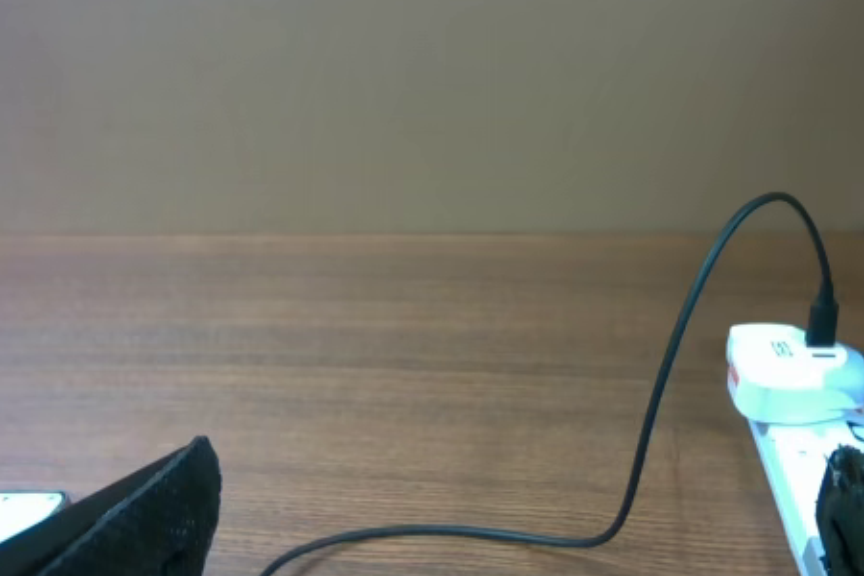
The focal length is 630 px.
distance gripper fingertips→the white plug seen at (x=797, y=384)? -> Estimated at 26.8 cm.
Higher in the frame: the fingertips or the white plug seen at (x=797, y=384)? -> In the frame, the white plug seen at (x=797, y=384) appears higher than the fingertips.
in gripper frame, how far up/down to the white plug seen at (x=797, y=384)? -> Shift 12.4 cm down.
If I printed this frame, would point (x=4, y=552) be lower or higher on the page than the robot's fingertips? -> In the frame, point (x=4, y=552) appears lower than the robot's fingertips.
